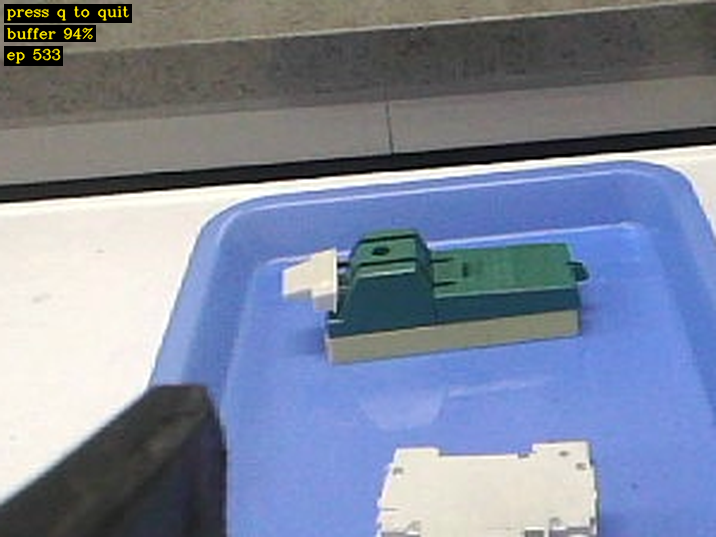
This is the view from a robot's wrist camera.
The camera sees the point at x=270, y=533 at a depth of 47.5 cm.
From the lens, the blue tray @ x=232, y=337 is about 58.9 cm away.
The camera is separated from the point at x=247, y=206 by 64.6 cm.
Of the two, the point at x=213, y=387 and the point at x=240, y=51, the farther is the point at x=240, y=51.
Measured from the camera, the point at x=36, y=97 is 72.0 cm away.
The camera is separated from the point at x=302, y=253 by 64.8 cm.
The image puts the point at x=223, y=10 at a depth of 73.4 cm.
